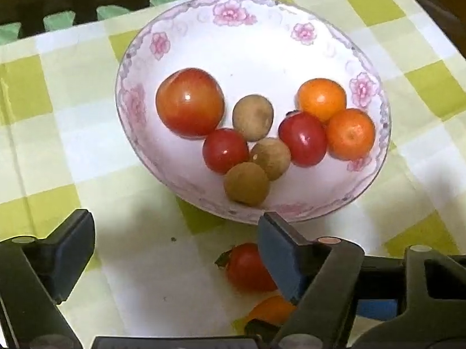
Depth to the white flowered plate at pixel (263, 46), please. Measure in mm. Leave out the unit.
319
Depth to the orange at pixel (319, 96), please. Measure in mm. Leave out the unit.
266
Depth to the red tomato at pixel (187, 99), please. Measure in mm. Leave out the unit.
246
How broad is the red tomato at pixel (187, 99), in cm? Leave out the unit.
4
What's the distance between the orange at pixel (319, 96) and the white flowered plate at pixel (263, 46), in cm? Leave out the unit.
7
